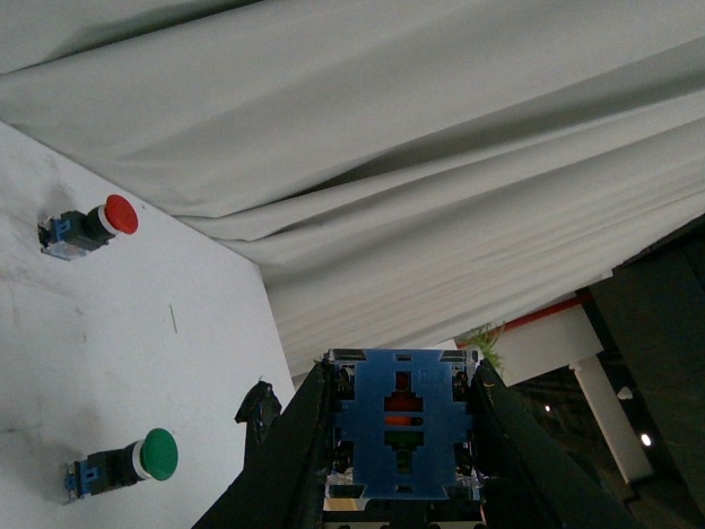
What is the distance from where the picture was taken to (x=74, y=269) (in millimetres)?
431

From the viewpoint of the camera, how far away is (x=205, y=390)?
579mm

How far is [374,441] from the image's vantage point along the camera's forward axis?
0.09 metres

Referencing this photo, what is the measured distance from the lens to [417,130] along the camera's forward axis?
0.59 meters

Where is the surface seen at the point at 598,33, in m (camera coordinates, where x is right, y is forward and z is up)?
(0.278, 0.507, 0.261)

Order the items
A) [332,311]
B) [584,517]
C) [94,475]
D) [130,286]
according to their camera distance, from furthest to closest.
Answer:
[332,311]
[130,286]
[94,475]
[584,517]

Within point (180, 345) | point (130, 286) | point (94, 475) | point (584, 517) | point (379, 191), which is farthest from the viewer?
point (379, 191)

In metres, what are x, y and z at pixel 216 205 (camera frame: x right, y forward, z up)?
(-0.196, 0.650, 0.085)

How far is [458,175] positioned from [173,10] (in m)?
0.50

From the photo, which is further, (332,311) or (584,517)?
(332,311)

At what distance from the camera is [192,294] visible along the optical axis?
64.6 centimetres

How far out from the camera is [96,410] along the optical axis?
0.39m

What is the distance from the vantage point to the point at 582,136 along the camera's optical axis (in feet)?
2.32

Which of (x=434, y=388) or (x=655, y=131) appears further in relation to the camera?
(x=655, y=131)

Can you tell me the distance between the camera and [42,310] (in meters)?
0.38

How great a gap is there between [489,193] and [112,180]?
653mm

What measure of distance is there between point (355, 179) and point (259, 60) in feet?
0.95

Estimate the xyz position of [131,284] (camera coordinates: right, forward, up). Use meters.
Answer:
(-0.252, 0.511, -0.023)

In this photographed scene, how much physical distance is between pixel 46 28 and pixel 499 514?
41.6 cm

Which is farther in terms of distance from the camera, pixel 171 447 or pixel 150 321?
pixel 150 321

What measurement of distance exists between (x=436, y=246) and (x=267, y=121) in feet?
1.71

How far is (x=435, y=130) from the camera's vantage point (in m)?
0.60

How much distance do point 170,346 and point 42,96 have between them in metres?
0.29
